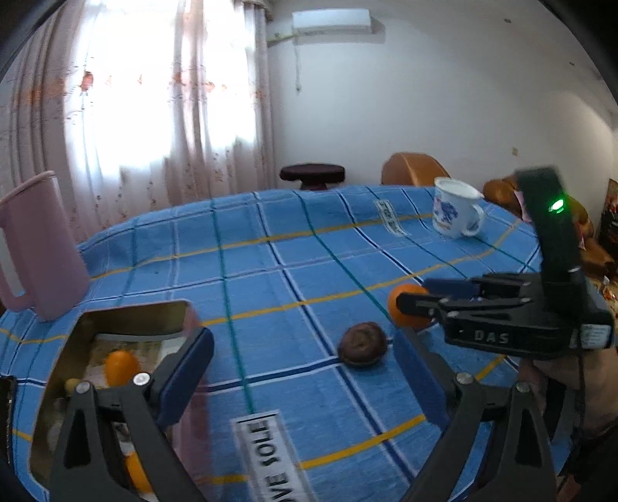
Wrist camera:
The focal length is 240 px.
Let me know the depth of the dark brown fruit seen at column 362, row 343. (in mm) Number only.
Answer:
177
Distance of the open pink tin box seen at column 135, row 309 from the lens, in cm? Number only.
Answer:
18.1
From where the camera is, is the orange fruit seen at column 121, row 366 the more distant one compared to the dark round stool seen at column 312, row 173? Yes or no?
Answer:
no
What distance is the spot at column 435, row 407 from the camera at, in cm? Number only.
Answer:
6.4
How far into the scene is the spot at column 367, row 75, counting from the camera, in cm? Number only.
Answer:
175.5
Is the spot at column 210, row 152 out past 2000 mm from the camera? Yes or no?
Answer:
no
